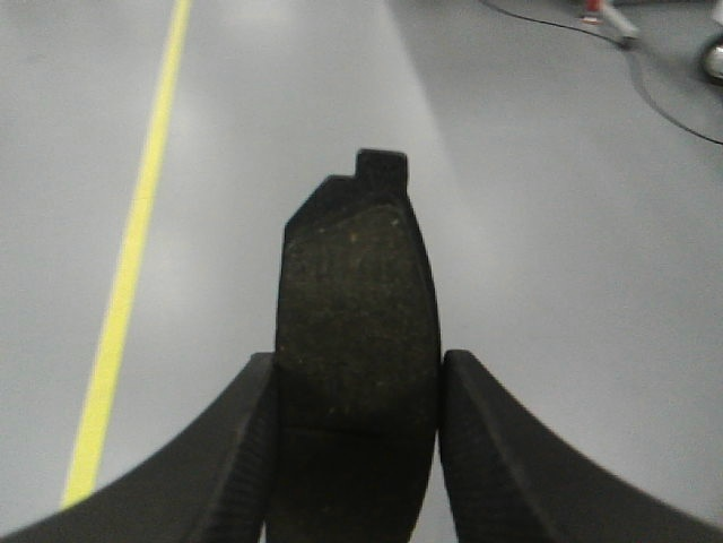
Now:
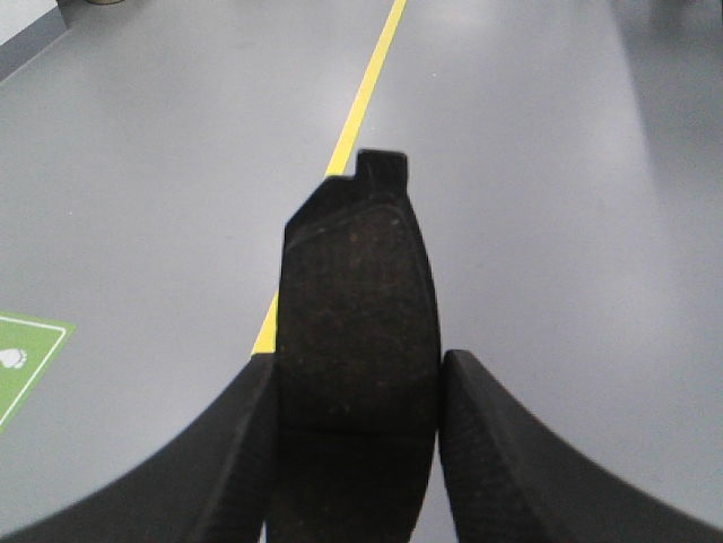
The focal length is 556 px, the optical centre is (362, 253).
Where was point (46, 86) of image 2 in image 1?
out of view
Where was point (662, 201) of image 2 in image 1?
[440, 132]
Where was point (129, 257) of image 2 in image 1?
out of view
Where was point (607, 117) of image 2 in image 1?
[386, 75]
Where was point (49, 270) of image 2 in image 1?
out of view
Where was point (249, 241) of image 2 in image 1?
[77, 242]
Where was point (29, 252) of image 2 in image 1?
out of view
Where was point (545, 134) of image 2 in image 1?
[337, 97]
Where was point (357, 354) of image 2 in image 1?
moved
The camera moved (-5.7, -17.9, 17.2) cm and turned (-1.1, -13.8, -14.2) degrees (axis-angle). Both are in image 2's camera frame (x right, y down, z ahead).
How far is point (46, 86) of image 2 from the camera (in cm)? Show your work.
Match in image 1: out of view, so can't triangulate
Depth: about 224.0 cm
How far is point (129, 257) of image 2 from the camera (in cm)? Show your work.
Match in image 1: out of view, so can't triangulate
Depth: about 154.1 cm
